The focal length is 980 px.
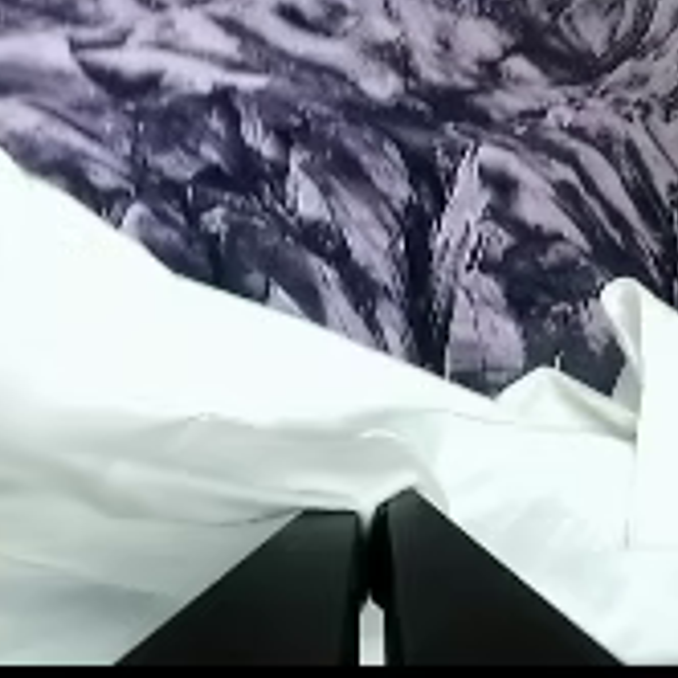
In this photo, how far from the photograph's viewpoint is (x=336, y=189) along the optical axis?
1.501ft

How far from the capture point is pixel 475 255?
0.490 metres

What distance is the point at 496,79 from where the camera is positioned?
1.733 feet

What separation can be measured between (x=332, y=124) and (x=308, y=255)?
0.230ft

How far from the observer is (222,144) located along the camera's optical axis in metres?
0.434

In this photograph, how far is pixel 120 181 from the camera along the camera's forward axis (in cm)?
40.5

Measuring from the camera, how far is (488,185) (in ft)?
1.659

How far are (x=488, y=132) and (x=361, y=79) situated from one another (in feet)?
0.254

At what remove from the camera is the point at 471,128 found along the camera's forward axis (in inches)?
20.10

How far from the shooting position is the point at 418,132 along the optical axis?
1.612ft

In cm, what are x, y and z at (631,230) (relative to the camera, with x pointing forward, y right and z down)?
(55.1, 16.5, -6.1)

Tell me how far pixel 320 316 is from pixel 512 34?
219 mm

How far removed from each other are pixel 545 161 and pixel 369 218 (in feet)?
0.411

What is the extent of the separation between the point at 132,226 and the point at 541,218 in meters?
0.225

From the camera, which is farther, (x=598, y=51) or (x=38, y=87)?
(x=598, y=51)

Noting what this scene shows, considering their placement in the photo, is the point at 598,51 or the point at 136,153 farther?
the point at 598,51

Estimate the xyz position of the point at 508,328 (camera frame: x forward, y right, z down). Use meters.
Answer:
(0.488, 0.085, -0.005)

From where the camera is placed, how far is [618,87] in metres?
0.577

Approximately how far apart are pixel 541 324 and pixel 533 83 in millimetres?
141

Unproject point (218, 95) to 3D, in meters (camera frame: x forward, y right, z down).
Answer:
(0.439, -0.054, -0.109)
